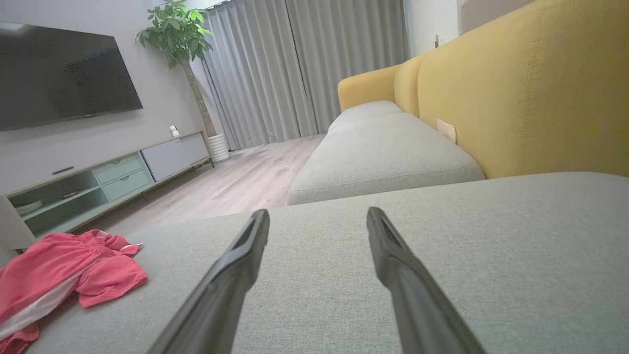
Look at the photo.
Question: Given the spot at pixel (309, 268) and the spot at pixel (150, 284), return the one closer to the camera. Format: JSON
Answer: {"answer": "spot at pixel (309, 268)"}

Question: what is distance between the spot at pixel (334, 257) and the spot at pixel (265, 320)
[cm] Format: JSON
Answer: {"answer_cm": 11.1}

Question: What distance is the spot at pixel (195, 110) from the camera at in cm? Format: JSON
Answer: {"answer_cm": 356.9}

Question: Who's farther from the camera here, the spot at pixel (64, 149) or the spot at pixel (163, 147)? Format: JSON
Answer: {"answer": "spot at pixel (163, 147)"}

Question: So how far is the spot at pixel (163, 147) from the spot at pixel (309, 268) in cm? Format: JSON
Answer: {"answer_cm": 272.3}

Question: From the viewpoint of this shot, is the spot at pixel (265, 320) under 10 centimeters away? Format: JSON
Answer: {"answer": false}

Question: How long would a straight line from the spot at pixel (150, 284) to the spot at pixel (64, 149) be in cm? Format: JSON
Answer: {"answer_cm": 249.2}

